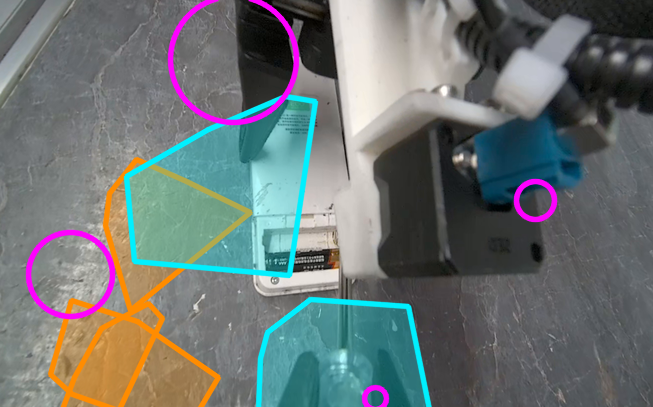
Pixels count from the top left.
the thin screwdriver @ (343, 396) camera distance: 3.0in.
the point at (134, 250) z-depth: 6.7in.
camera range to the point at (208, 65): 8.5in.
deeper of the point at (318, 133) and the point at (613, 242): The point at (613, 242).
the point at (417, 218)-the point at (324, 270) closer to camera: The point at (417, 218).
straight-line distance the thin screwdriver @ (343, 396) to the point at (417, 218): 1.6in.
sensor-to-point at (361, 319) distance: 7.3in.
